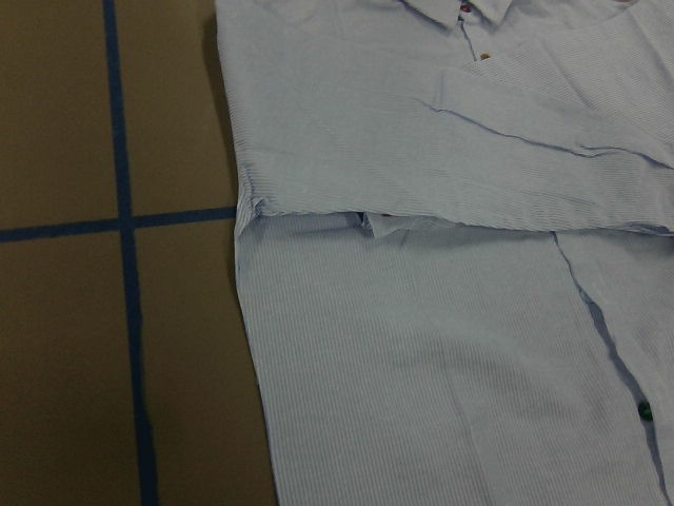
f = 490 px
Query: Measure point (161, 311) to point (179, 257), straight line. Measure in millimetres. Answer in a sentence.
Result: The actual distance between point (161, 311) and point (179, 257) is close to 41 mm.
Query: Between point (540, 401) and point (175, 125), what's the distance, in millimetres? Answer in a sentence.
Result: Going straight from point (540, 401) to point (175, 125) covers 346 mm.
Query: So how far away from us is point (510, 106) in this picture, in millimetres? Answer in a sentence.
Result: From the look of it, point (510, 106) is 466 mm from the camera.
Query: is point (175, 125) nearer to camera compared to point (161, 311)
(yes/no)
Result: no
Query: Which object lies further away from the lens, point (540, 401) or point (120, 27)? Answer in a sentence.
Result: Between point (540, 401) and point (120, 27), the one lying at greater depth is point (120, 27).
